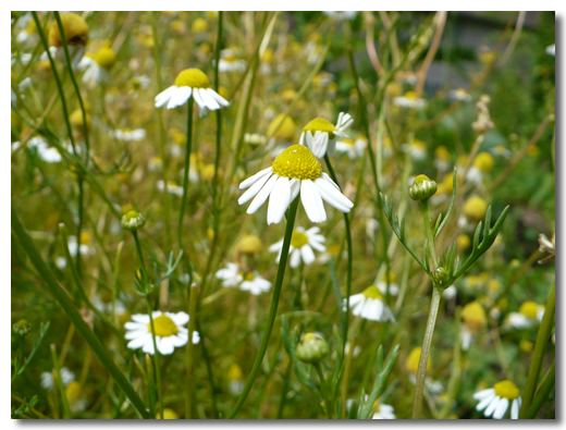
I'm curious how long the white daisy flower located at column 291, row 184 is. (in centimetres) 2.1 cm
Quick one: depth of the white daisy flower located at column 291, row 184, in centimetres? 13.9 cm
